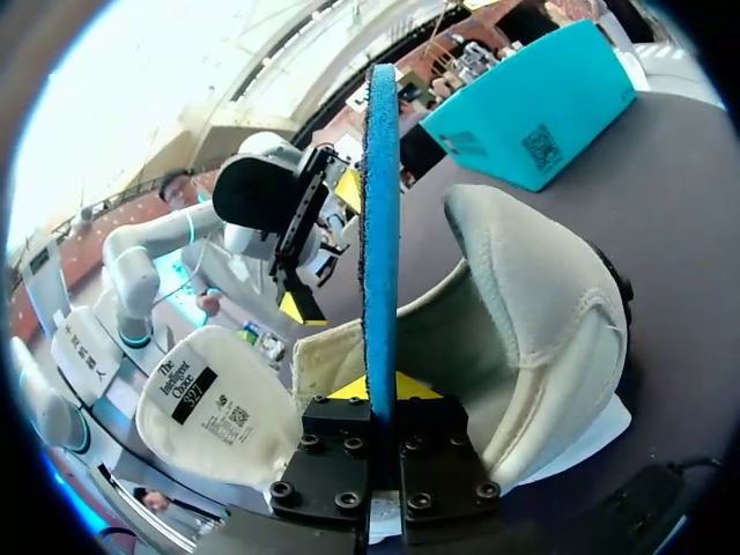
Input: Does the gap between the lens and the spot at 306,289 exceed 4 in?
[A] Yes
[B] No
Output: A
Input: Which one is more distant from the lens: the spot at 256,126 or the spot at 282,304?
[A] the spot at 282,304
[B] the spot at 256,126
Output: B
Input: distance from camera to the spot at 311,206?
[A] 28.9 in
[B] 15.4 in
[C] 4.3 in
[D] 8.1 in
Output: D
Input: How far into the scene is the spot at 438,195, counting from the camera?
[A] 39.2 in
[B] 19.2 in
Output: B
